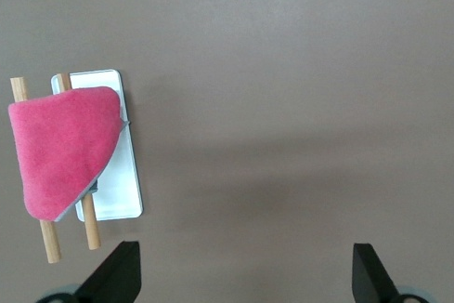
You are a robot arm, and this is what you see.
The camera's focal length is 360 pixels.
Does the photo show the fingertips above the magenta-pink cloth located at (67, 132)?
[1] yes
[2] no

2

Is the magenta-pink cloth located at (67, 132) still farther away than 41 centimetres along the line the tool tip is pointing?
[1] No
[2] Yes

1

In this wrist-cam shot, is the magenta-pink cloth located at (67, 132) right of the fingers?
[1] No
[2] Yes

1

